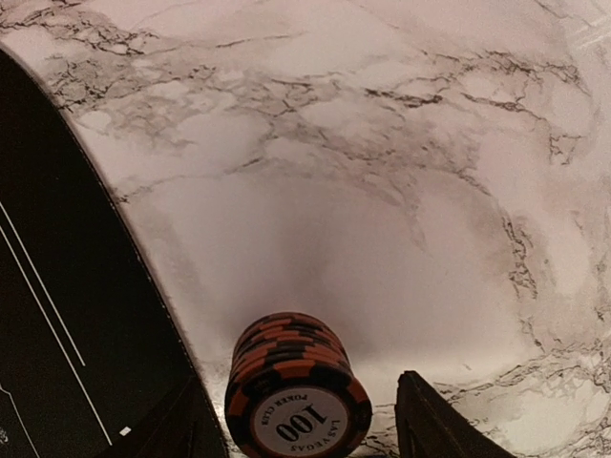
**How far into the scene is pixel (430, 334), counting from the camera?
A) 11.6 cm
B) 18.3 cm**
A

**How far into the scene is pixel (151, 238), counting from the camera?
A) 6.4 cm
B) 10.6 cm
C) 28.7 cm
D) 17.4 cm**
B

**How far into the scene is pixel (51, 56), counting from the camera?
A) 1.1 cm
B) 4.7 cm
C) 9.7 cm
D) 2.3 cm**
C

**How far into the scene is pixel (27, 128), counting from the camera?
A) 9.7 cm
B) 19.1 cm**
A

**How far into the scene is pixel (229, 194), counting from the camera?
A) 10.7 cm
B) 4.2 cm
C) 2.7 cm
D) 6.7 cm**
A

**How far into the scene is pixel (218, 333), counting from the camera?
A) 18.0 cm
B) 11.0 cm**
B

